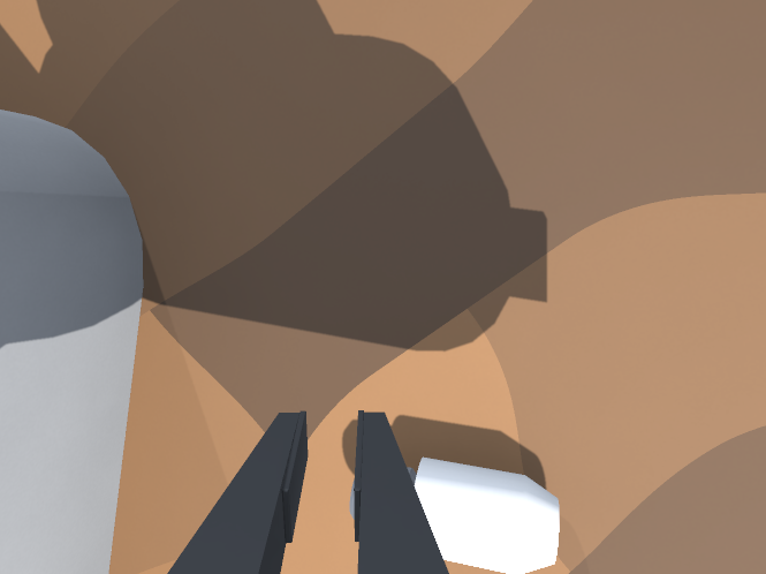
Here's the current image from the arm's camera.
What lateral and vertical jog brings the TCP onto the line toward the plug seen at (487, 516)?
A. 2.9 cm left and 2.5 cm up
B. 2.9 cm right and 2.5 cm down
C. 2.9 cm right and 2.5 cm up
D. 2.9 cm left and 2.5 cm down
B
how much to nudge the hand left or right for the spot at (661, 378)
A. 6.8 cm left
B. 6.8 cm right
B
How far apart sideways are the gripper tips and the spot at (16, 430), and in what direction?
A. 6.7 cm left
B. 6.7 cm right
A
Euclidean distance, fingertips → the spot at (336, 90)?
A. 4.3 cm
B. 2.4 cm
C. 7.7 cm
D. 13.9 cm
C
